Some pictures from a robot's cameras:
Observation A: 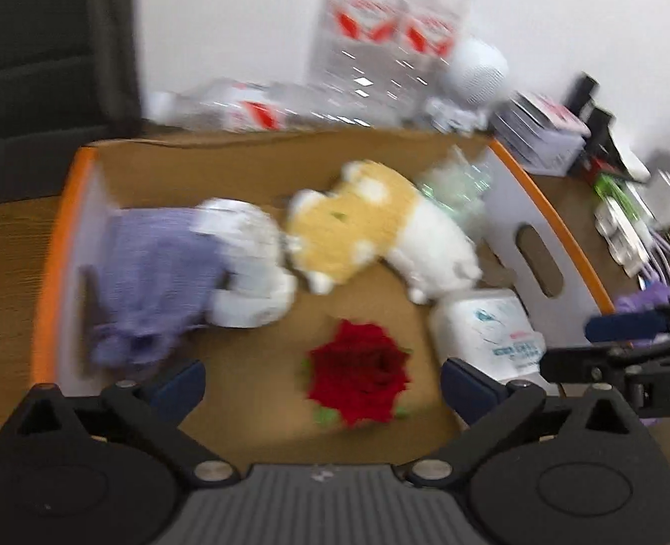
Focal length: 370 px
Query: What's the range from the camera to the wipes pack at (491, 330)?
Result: 209 millimeters
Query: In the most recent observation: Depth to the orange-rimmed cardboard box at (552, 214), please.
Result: 254 millimeters
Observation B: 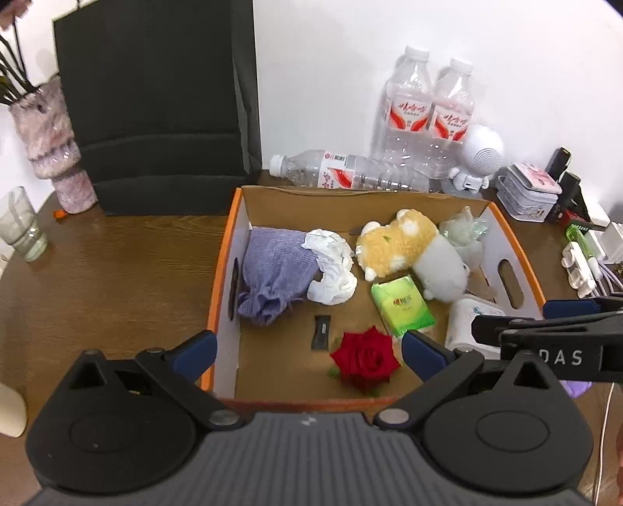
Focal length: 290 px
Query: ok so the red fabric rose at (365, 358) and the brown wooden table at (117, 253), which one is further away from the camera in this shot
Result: the brown wooden table
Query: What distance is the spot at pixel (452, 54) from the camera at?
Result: 299 millimeters
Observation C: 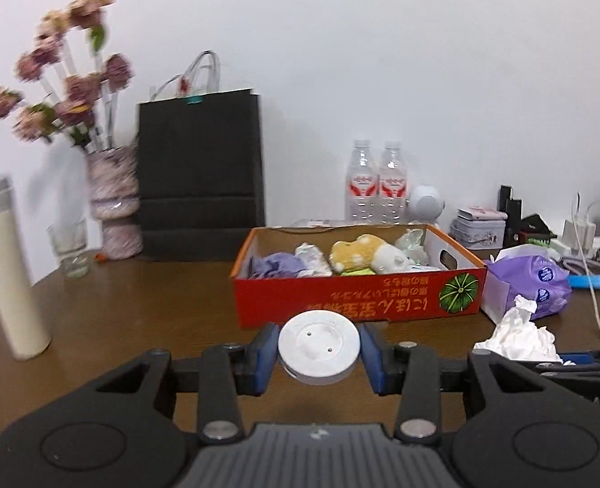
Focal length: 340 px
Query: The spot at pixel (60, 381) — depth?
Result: 290 millimeters
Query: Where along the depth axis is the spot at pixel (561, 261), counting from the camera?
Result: 560 millimeters
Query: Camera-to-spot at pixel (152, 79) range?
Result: 664 millimeters
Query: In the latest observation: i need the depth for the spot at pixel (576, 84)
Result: 616 millimeters
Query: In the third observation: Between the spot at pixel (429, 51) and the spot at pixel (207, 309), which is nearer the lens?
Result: the spot at pixel (207, 309)
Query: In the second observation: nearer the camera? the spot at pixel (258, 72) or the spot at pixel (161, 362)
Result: the spot at pixel (161, 362)
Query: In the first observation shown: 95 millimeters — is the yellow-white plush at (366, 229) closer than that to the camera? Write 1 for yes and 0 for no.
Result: 0
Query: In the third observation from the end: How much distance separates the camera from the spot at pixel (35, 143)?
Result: 211 millimeters
